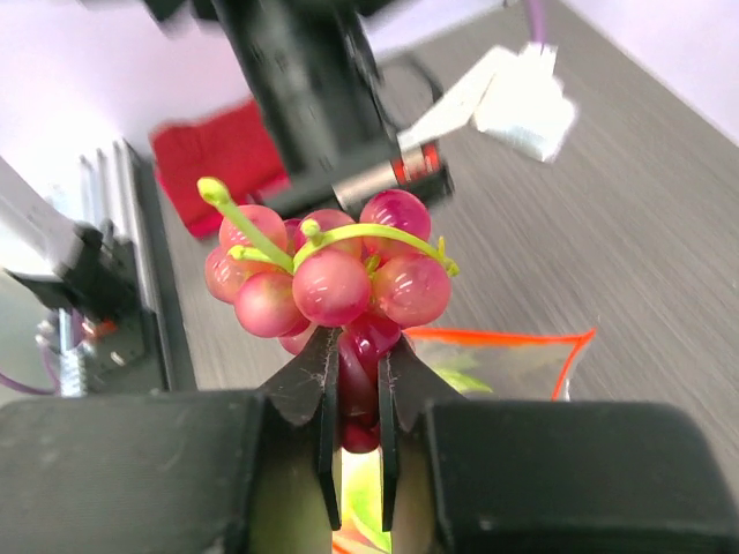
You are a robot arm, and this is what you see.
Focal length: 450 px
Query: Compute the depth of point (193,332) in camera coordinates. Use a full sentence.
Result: The image puts point (193,332) at a depth of 56.2 cm.
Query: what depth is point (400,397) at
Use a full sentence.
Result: The distance between the camera and point (400,397) comes out to 8.3 cm.
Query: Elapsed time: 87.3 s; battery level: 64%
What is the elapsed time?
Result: The elapsed time is 87.3 s.
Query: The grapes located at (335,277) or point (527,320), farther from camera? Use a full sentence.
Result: Between point (527,320) and the grapes located at (335,277), the one that lies farther from the camera is point (527,320).
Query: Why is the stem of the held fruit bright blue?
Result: The stem of the held fruit is yellow-green, not bright blue.
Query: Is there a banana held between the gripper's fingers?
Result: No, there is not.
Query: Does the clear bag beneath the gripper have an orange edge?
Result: Yes, the clear bag has an orange edge.
